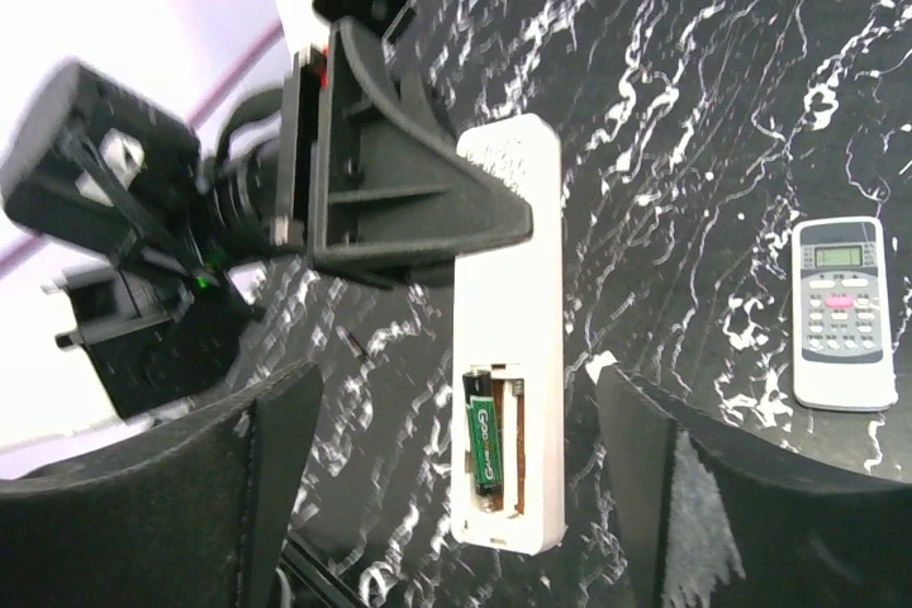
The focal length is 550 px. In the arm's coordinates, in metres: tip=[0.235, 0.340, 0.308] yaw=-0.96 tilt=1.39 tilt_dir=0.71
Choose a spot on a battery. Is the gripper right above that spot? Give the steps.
Battery: at (481, 414)
Spot straight below the gripper: (523, 414)
Gap right in the image ≈ -0.013 m
Gap up in the image ≈ 0.001 m
Image right, in the arm's axes = (cos(yaw), sin(yaw)) = (cos(-0.96), sin(-0.96)) = (0.574, -0.819)
Image up, in the arm's axes = (-sin(yaw), cos(yaw)) = (0.819, 0.574)
Move = gap right · image right + gap up · image up = -0.013 · (0.574, -0.819) + 0.001 · (0.819, 0.574) = (-0.007, 0.011) m
New position = tip + move = (0.235, 0.340) + (-0.007, 0.011) = (0.228, 0.351) m
Length of the move = √((-0.007)² + 0.011²) = 0.013 m
Lined up (within 0.02 m)? 0.013 < 0.02, so yes
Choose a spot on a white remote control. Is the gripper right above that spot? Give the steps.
White remote control: at (844, 351)
Spot straight below the gripper: (523, 414)
Gap right in the image ≈ 0.119 m
Gap up in the image ≈ 0.083 m
Image right, in the arm's axes = (cos(yaw), sin(yaw)) = (cos(-0.96), sin(-0.96)) = (0.574, -0.819)
Image up, in the arm's axes = (-sin(yaw), cos(yaw)) = (0.819, 0.574)
Move = gap right · image right + gap up · image up = 0.119 · (0.574, -0.819) + 0.083 · (0.819, 0.574) = (0.136, -0.050) m
New position = tip + move = (0.235, 0.340) + (0.136, -0.050) = (0.371, 0.290) m
Length of the move = √(0.136² + (-0.050)²) = 0.145 m
Lined up (within 0.02 m)? 0.145 ≥ 0.02, so no
